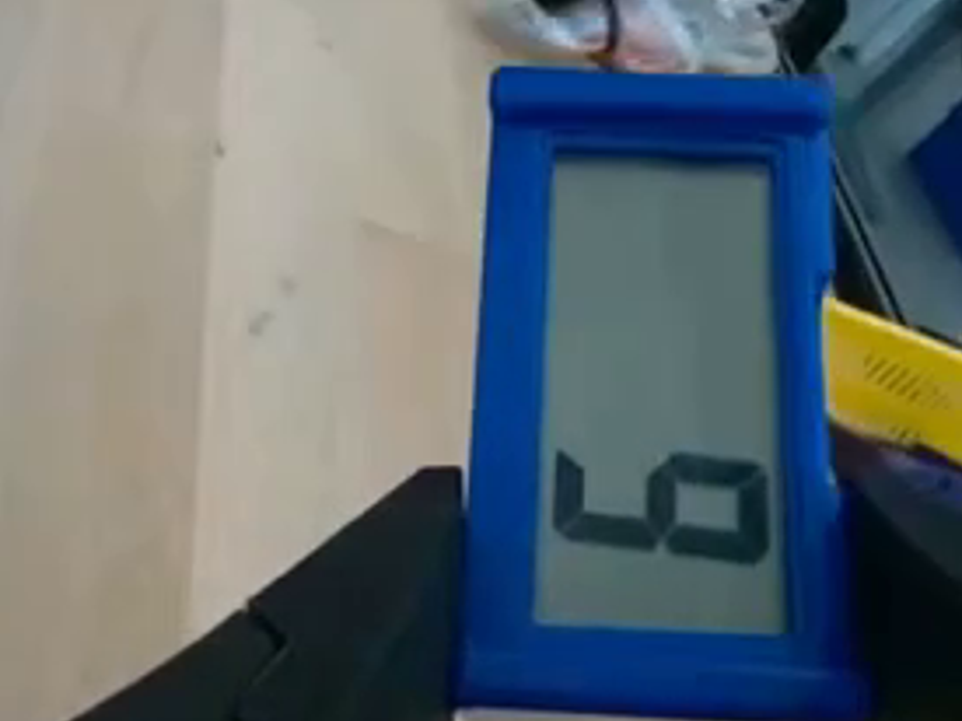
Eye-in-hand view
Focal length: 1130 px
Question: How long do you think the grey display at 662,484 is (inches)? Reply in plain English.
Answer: Somewhere around 1.8 in.

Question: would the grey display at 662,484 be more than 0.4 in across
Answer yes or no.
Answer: Yes.

